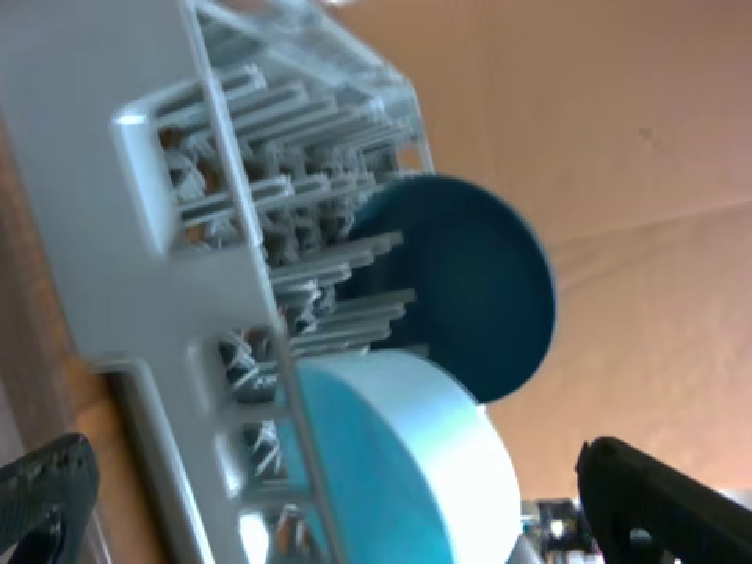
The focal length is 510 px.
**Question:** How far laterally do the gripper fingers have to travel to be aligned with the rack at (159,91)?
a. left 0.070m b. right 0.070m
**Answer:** a. left 0.070m

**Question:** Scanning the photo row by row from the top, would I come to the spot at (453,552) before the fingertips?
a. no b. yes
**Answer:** a. no

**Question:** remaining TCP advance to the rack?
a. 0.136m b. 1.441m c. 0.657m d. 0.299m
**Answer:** a. 0.136m

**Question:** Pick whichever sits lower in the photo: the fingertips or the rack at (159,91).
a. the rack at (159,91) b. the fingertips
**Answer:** b. the fingertips

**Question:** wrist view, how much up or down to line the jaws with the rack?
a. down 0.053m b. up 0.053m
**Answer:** b. up 0.053m

